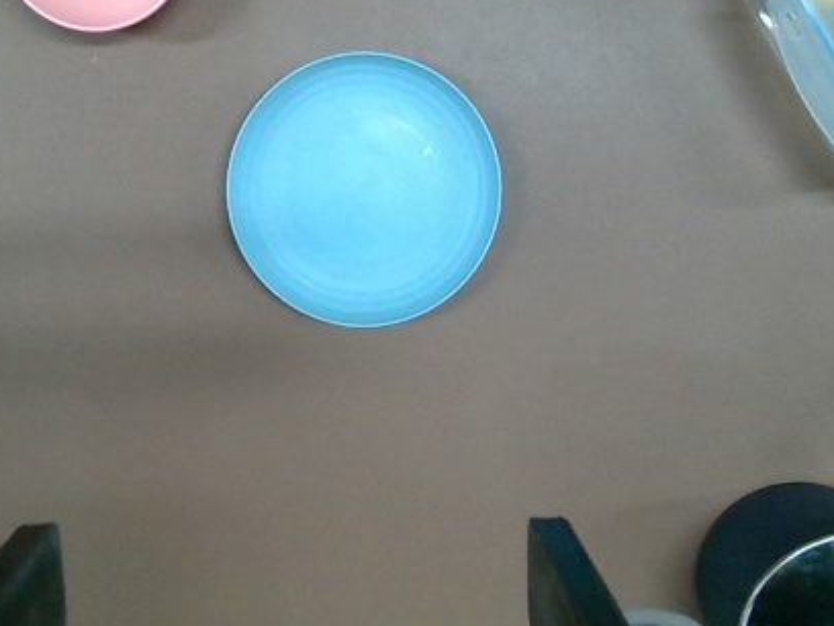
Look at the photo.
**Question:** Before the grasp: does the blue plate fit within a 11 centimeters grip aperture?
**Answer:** no

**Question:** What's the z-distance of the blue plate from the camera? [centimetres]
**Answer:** 59.4 centimeters

